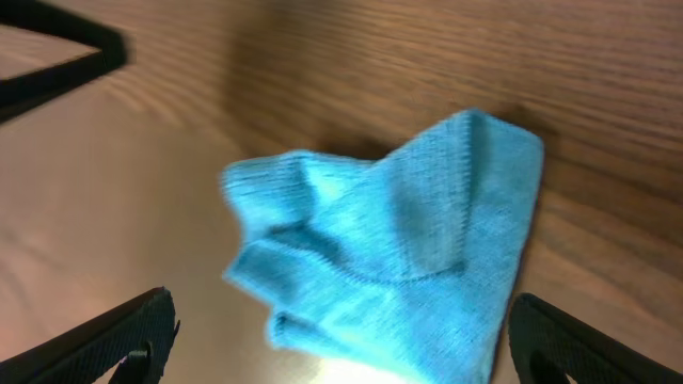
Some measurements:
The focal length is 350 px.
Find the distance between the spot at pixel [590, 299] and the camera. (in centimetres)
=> 17.1
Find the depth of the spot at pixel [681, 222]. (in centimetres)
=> 16.1
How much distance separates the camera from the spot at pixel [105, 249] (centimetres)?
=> 33.0
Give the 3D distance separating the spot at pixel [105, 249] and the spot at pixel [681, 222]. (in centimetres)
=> 42.3
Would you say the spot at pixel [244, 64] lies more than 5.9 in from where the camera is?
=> yes
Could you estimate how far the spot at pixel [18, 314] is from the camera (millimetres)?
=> 374
